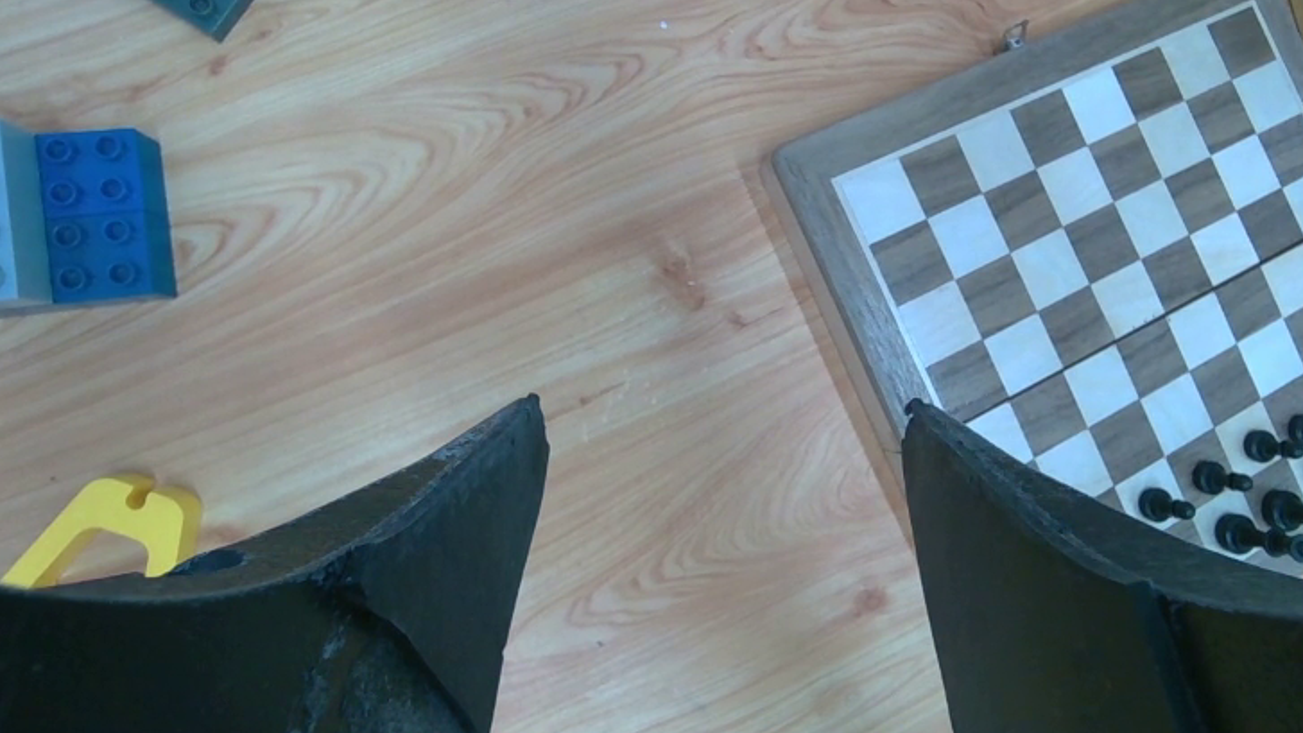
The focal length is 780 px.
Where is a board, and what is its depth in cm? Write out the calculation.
Location: (1099, 257)
Edge pixels: (1013, 52), (1213, 524)
Apparent span = √((1213 - 1013)² + (524 - 52)²) = 513 px
True span ≈ 24.1 cm
Depth = focal length × true span / apparent span = 780 × 24.1 / 513 = 36.6 cm
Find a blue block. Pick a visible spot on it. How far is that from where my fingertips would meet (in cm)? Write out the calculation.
Where the fingertips would meet: at (723, 416), depth ≈ 14.9 cm
Blue block: at (112, 248), depth ≈ 28.6 cm
Forward = object depth - fingertip depth = 28.6 - 14.9 = 13.7 cm
Right of the fingertips ≈ -22.9 cm
Down from the fingertips ≈ -4.6 cm
Distance = √(forward² + right² + down²) = √(13.7² + (-22.9)² + (-4.6)²) = 27.1 cm
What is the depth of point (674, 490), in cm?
33.9
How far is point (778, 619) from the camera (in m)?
0.34
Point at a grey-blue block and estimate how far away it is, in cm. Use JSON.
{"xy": [2, 237], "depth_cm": 26.3}
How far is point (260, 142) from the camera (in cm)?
31.7
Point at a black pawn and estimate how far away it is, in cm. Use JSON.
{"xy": [1237, 533], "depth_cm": 36.1}
